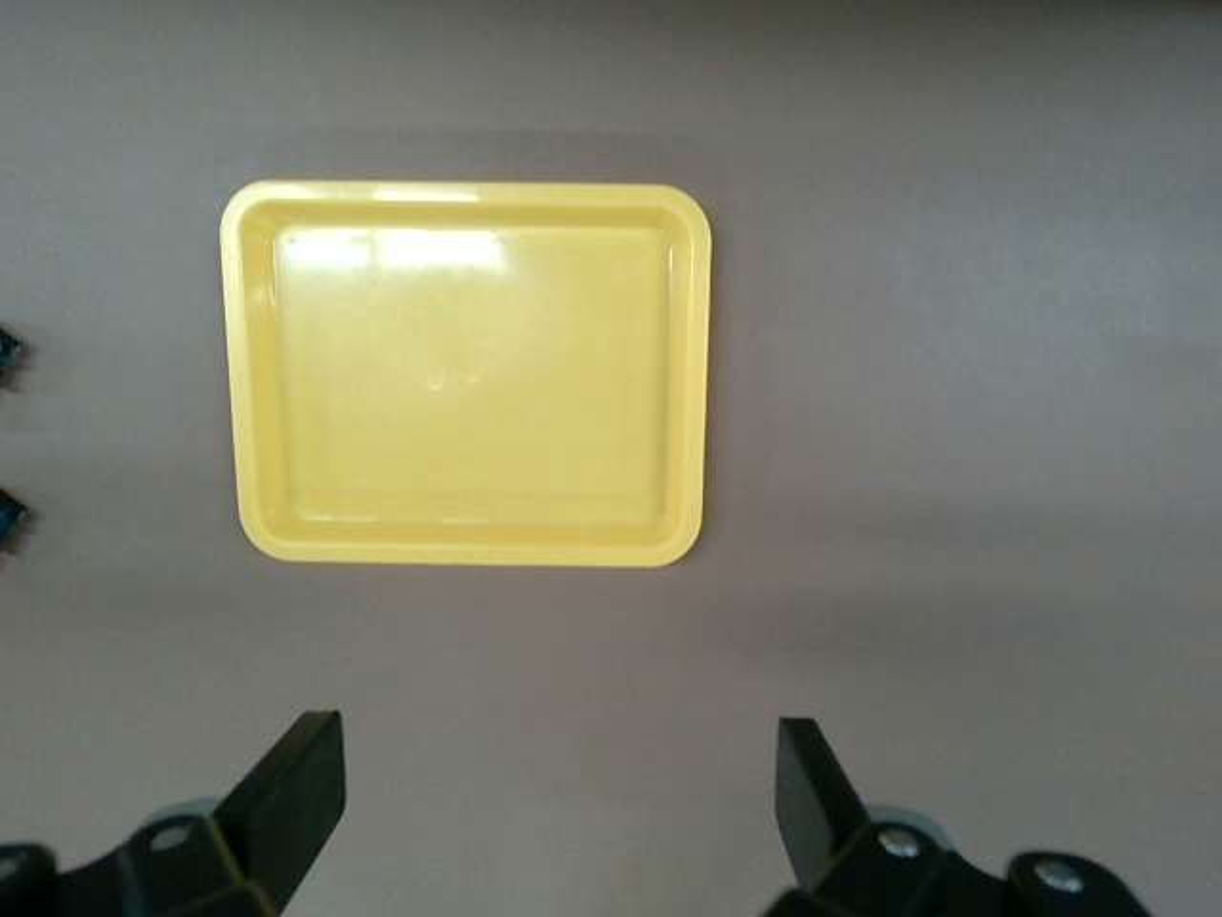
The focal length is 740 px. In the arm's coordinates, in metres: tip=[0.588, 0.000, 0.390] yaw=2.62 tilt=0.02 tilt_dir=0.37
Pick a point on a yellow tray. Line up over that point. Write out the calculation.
Yellow tray: at (468, 362)
Where the gripper would land: (603, 471)
Offset right in the picture: about -0.097 m
Offset up in the picture: about 0.083 m
Picture right, in the arm's axes = (cos(yaw), sin(yaw)) = (cos(2.62), sin(2.62)) = (-0.867, 0.498)
Picture up, in the arm's axes = (-sin(yaw), cos(yaw)) = (-0.498, -0.867)
Move = offset right * picture right + offset up * picture up = -0.097 * (-0.867, 0.498) + 0.083 * (-0.498, -0.867) = (0.043, -0.120) m
Target = tip + move = (0.588, 0.000) + (0.043, -0.120) = (0.631, -0.120) m
Distance to move = sqrt(0.043^2 + (-0.120)^2) = 0.127 m
Lined up before the move (within 0.02 m)? 0.127 >= 0.02, so no
